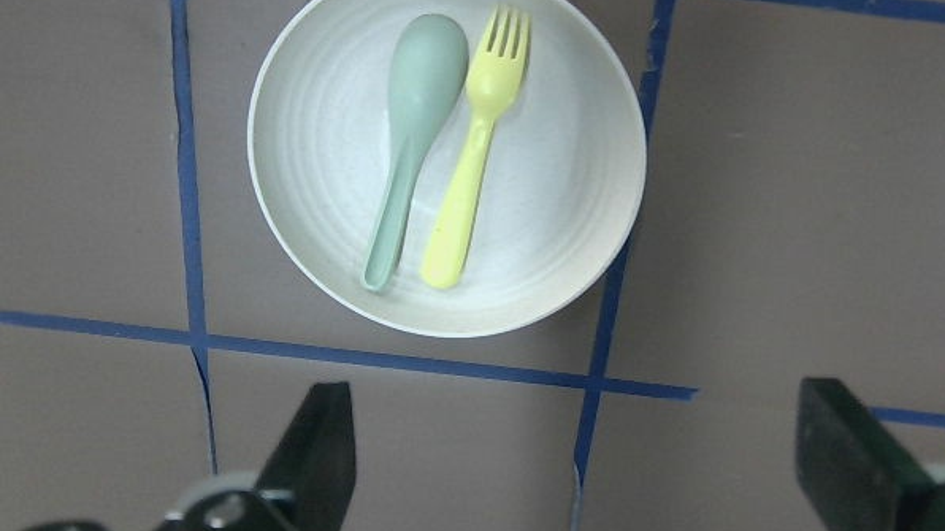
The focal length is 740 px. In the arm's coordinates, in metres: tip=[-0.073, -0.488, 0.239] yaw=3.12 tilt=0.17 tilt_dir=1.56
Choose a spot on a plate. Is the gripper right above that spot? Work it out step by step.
Plate: pixel (565, 168)
Where the gripper would land: (550, 119)
Error right in the image: about 0.008 m
Error up in the image: about -0.028 m
Image right, in the arm's axes = (cos(yaw), sin(yaw)) = (cos(3.12), sin(3.12)) = (-1.000, 0.022)
Image up, in the arm's axes = (-sin(yaw), cos(yaw)) = (-0.022, -1.000)
Move = error right * image right + error up * image up = 0.008 * (-1.000, 0.022) + (-0.028) * (-0.022, -1.000) = (-0.007, 0.028) m
New position = tip + move = (-0.073, -0.488) + (-0.007, 0.028) = (-0.080, -0.460) m
Distance to move = sqrt((-0.007)^2 + 0.028^2) = 0.029 m
Lined up (within 0.02 m)? 0.029 >= 0.02, so no
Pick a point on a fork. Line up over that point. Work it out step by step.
Fork: pixel (495, 76)
Where the gripper would land: (550, 119)
Error right in the image: about -0.027 m
Error up in the image: about 0.026 m
Image right, in the arm's axes = (cos(yaw), sin(yaw)) = (cos(3.12), sin(3.12)) = (-1.000, 0.022)
Image up, in the arm's axes = (-sin(yaw), cos(yaw)) = (-0.022, -1.000)
Move = error right * image right + error up * image up = -0.027 * (-1.000, 0.022) + 0.026 * (-0.022, -1.000) = (0.026, -0.027) m
New position = tip + move = (-0.073, -0.488) + (0.026, -0.027) = (-0.047, -0.515) m
Distance to move = sqrt(0.026^2 + (-0.027)^2) = 0.037 m
Lined up before moving (within 0.02 m)? 0.037 >= 0.02, so no
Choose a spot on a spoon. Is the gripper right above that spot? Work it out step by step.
Spoon: pixel (432, 49)
Where the gripper would land: (550, 119)
Error right in the image: about -0.058 m
Error up in the image: about 0.039 m
Image right, in the arm's axes = (cos(yaw), sin(yaw)) = (cos(3.12), sin(3.12)) = (-1.000, 0.022)
Image up, in the arm's axes = (-sin(yaw), cos(yaw)) = (-0.022, -1.000)
Move = error right * image right + error up * image up = -0.058 * (-1.000, 0.022) + 0.039 * (-0.022, -1.000) = (0.057, -0.040) m
New position = tip + move = (-0.073, -0.488) + (0.057, -0.040) = (-0.016, -0.528) m
Distance to move = sqrt(0.057^2 + (-0.040)^2) = 0.070 m
Lined up (within 0.02 m)? 0.070 >= 0.02, so no
